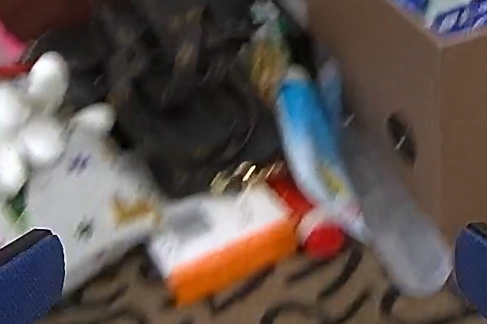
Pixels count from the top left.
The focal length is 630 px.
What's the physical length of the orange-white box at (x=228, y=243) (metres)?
0.070
